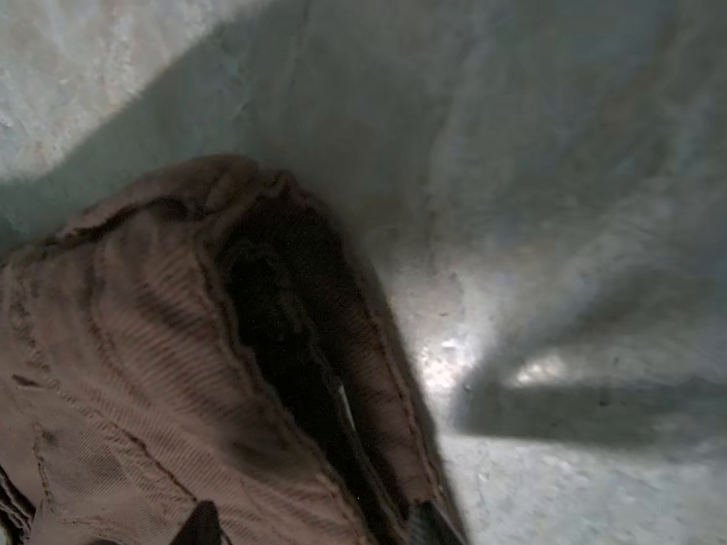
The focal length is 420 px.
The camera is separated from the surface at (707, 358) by 0.078 m.
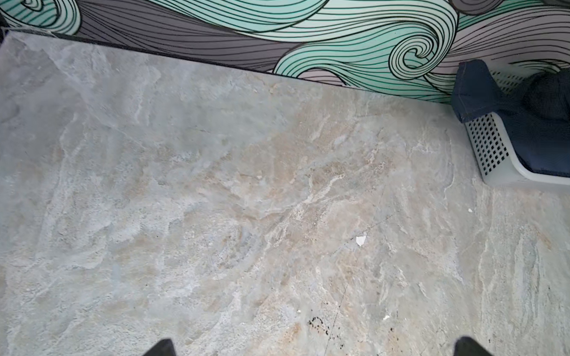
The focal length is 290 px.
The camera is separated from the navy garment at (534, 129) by 0.516 m.
